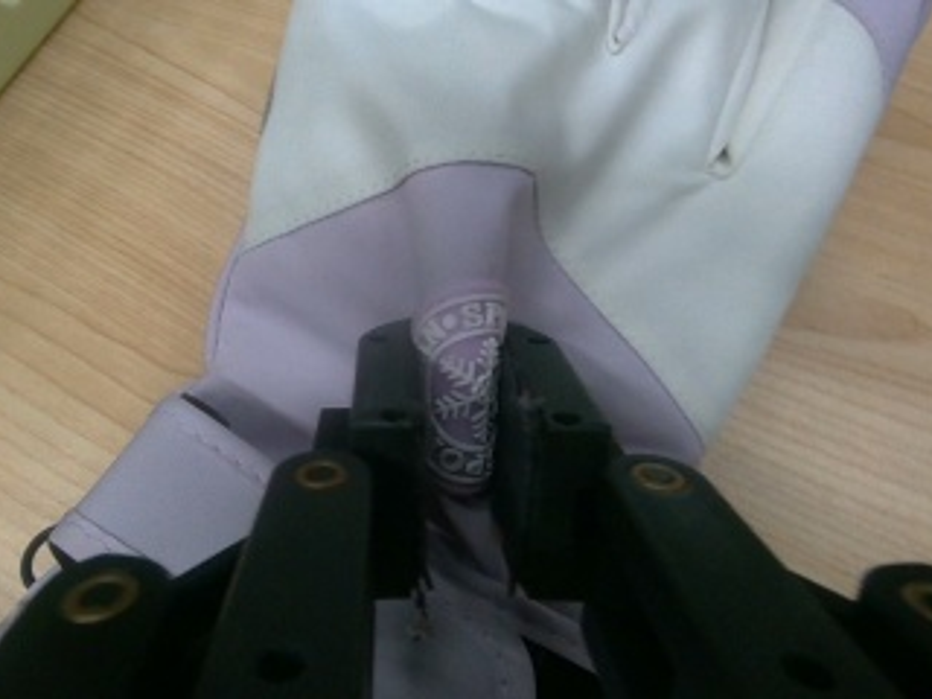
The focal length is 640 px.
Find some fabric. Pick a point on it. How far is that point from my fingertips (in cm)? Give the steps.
Where the fingertips would meet: at (439, 385), depth: about 11.2 cm
Fabric: at (563, 167), depth: about 11.0 cm
Ahead = object depth - fingertip depth = 11.0 - 11.2 = -0.2 cm
Right of the fingertips: about 2.1 cm
Down from the fingertips: about -3.8 cm
Distance = sqrt(ahead^2 + right^2 + down^2) = sqrt((-0.2)^2 + 2.1^2 + (-3.8)^2) = 4.3 cm
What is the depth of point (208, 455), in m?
0.100
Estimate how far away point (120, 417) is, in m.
0.171
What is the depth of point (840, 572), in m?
0.142
